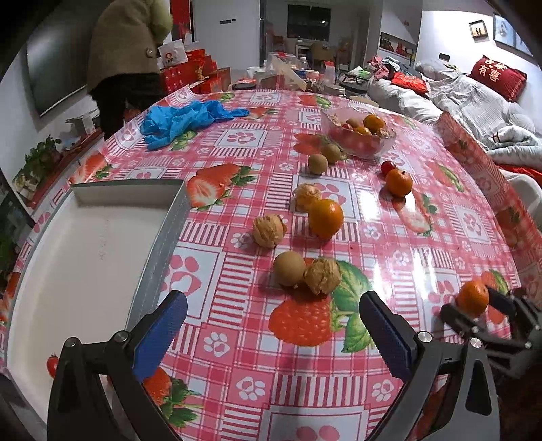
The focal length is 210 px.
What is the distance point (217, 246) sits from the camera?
7.40 inches

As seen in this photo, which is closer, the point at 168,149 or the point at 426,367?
the point at 426,367

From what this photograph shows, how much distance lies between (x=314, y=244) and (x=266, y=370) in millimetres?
117

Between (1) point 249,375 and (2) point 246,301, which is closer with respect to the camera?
(1) point 249,375

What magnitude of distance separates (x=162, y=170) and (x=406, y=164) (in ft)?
1.285

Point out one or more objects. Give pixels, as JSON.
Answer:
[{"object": "tan jacket", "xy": [125, 51]}, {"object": "white tray", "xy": [85, 244]}, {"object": "glass bowl", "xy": [359, 137]}]

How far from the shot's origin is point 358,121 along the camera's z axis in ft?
1.028

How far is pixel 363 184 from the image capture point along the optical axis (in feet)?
0.818

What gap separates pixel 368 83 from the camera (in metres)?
1.754

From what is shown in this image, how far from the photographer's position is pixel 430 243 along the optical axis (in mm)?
192

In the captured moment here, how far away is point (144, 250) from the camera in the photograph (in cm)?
17.7

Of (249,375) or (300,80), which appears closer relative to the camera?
(249,375)

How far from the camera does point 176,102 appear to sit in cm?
44.5

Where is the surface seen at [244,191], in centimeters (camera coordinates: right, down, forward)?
(-3.2, -4.5, 23.3)

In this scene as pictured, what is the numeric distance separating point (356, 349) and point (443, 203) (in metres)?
0.259

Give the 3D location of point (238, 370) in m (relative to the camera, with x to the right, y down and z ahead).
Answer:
(-0.024, 0.098, 0.123)

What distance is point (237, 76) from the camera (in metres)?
2.970

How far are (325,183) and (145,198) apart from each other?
0.216 metres
